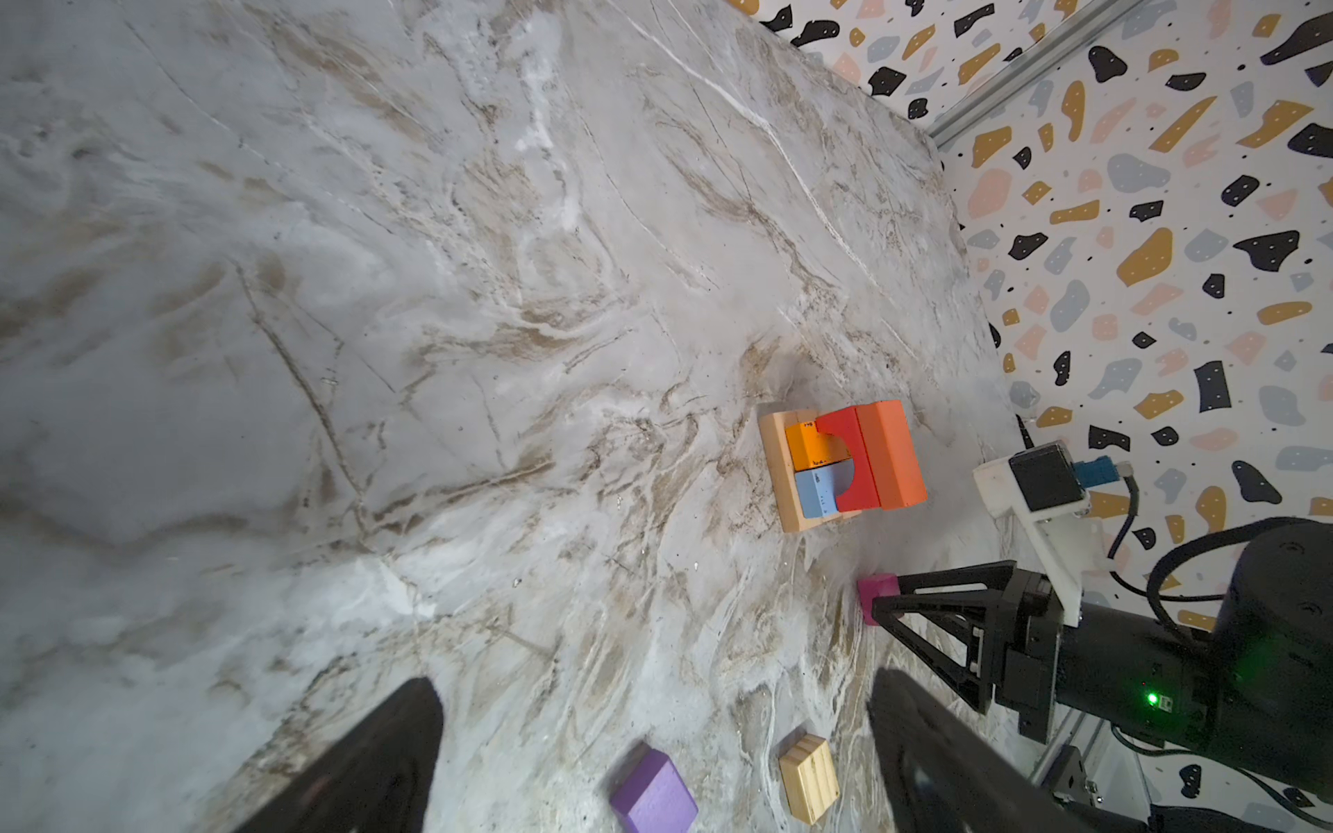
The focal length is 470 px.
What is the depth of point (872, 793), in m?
0.314
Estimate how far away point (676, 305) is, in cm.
30.7
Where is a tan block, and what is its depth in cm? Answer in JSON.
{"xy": [807, 761], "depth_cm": 26.9}
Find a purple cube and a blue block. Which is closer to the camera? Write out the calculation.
Purple cube: at (655, 805), depth ≈ 20.9 cm
Blue block: at (826, 481), depth ≈ 30.4 cm
Depths: 20.9 < 30.4
Closer: purple cube
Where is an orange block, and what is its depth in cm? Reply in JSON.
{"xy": [900, 484], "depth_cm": 27.4}
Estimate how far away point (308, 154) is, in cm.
20.0
